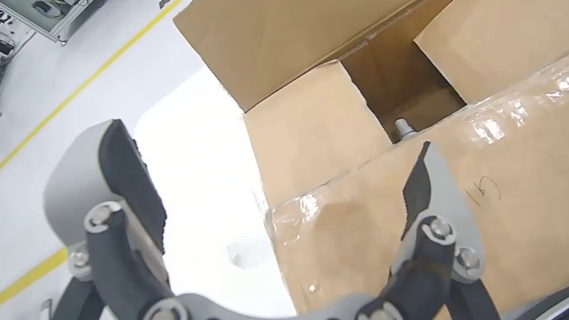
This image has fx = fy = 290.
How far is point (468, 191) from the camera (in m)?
0.19
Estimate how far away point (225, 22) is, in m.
0.30
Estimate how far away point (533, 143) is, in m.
0.18
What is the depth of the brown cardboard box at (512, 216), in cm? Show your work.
True size ≈ 12.4 cm
Endpoints: (455, 113), (553, 290)
Size in the image = √((553 - 455)² + (290 - 113)²) = 202 px
Distance = focal length × true size / size in the image = 290 × 12.4 / 202 = 17.8 cm
